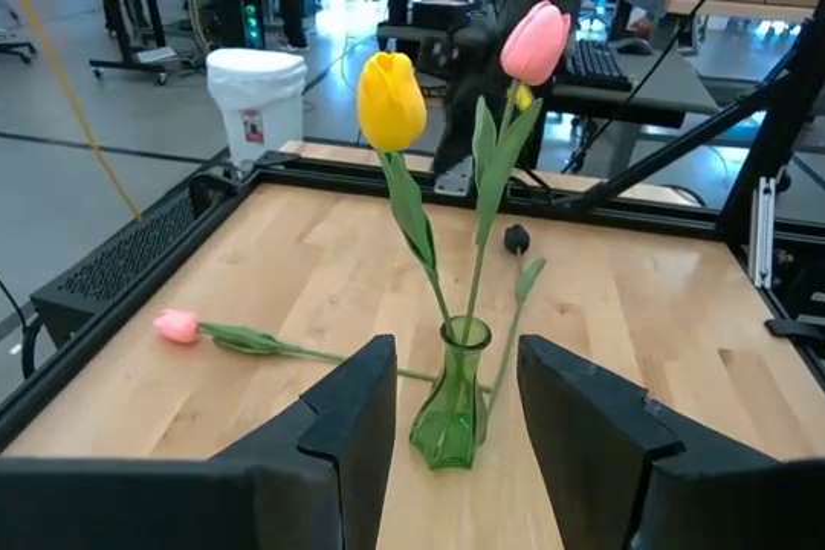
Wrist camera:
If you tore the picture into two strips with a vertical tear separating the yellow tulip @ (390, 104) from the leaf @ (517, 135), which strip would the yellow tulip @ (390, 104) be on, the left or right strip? Left
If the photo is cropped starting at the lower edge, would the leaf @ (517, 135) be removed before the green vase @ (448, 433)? No
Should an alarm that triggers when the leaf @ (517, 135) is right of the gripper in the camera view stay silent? No
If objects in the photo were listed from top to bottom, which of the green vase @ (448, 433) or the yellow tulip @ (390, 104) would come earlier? The yellow tulip
